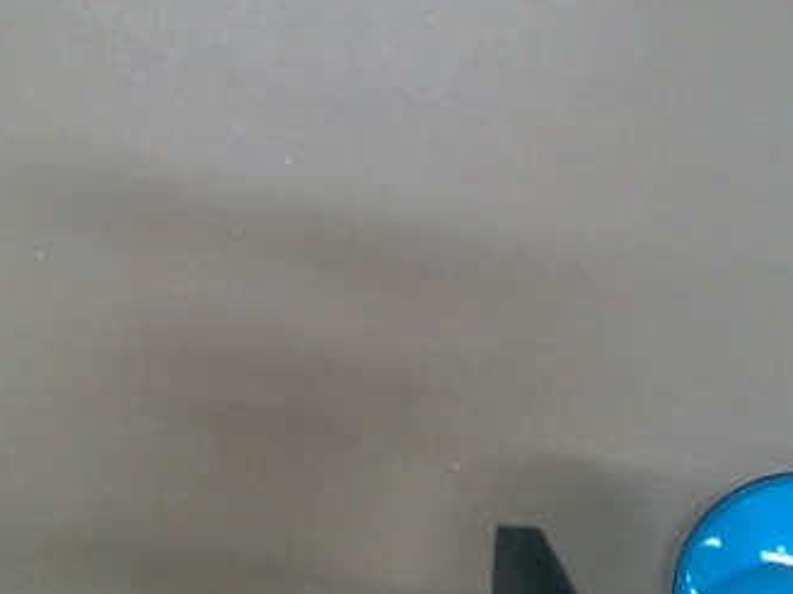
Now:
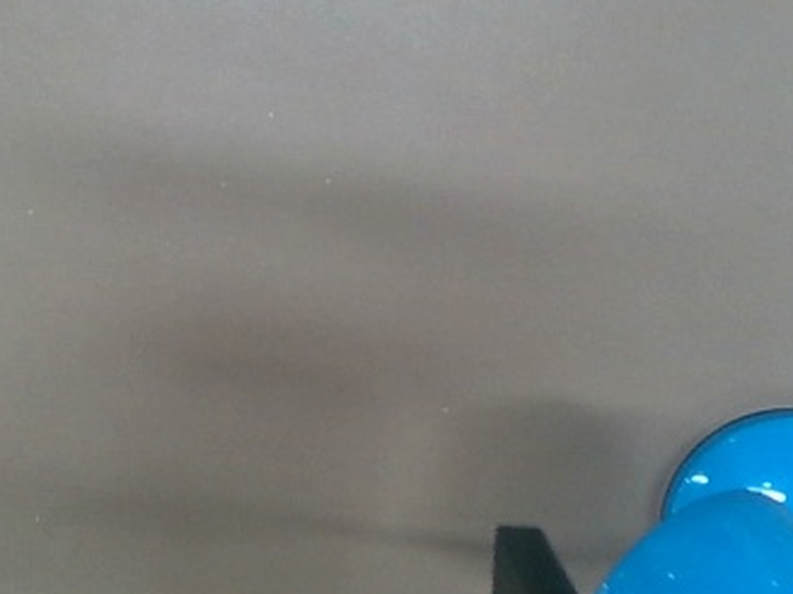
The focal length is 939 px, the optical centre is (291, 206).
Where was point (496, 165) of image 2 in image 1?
[514, 217]
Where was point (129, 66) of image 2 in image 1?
[145, 108]
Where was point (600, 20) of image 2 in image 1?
[621, 75]
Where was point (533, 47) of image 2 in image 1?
[553, 100]
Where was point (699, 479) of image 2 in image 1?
[713, 542]
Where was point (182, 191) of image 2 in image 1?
[195, 236]
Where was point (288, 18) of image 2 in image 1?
[308, 64]
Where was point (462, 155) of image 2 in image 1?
[480, 207]
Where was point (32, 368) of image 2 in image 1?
[34, 413]
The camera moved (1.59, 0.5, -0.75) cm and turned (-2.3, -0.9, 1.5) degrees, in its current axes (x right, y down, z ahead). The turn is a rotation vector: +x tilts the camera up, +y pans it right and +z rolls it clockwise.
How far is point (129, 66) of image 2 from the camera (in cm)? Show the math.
In image 1: (145, 108)
Lens distortion: small
Without the rotation = (145, 108) rotated by (2.3, 0.9, -1.5) degrees = (156, 74)
Disparity in x = 156 − 129 = 27 px
Pixels from centre = 156 − 291 = -135 px
Depth = (focal length × move right − pixels from centre × move ahead) ÷ disparity = (939 × 1.59 − (-135) × (-0.75)) ÷ 27 = (1493.01 − 101.25) ÷ 27 = 1391.76 ÷ 27 = 51.5 cm
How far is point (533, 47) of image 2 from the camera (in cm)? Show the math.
In image 1: (553, 100)
Lens distortion: small
Without the rotation = (553, 100) rotated by (2.3, 0.9, -1.5) degrees = (567, 54)
Disparity in x = 567 − 533 = 34 px
Pixels from centre = 567 − 291 = 276 px
Depth = (focal length × move right − pixels from centre × move ahead) ÷ disparity = (939 × 1.59 − 276 × (-0.75)) ÷ 34 = (1493.01 − (-207)) ÷ 34 = 1700.01 ÷ 34 = 50.0 cm
